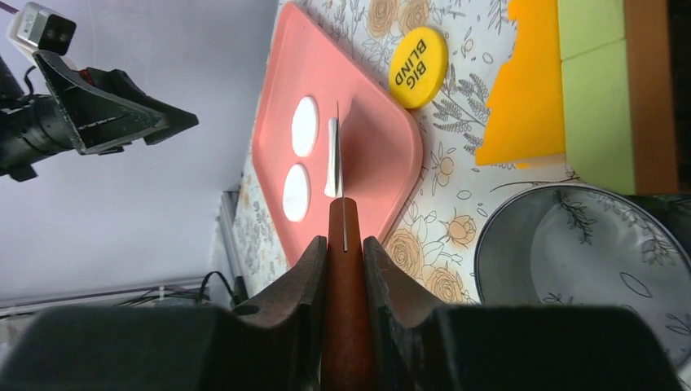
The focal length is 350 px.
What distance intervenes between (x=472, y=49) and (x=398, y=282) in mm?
153

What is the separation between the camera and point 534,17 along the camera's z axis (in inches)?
5.07

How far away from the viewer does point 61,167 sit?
0.572 metres

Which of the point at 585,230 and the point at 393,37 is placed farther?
the point at 393,37

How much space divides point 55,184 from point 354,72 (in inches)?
23.04

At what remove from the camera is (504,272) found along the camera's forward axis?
0.506 ft

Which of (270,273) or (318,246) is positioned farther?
(270,273)

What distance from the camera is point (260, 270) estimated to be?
20.68 inches

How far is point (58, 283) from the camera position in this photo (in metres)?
0.720

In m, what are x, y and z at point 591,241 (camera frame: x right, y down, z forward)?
(0.098, 0.017, 0.141)

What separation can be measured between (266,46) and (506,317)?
63.0 centimetres

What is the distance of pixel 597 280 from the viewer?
0.139 metres

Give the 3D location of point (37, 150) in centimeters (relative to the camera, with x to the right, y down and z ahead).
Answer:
(-34.6, -5.5, 38.8)

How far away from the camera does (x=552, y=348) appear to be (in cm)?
3.1

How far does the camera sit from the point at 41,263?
0.672 metres

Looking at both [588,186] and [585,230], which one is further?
[585,230]

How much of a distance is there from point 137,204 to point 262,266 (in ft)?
1.116

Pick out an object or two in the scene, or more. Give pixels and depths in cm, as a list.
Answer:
- wooden handle [346, 326]: 9.7 cm
